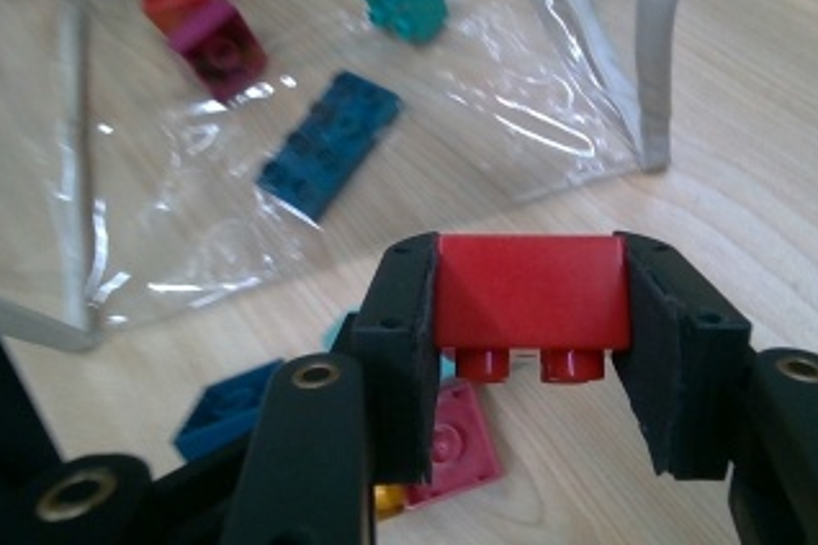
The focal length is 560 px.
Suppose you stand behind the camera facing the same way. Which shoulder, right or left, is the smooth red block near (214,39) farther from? right
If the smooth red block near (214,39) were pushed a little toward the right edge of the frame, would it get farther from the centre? no
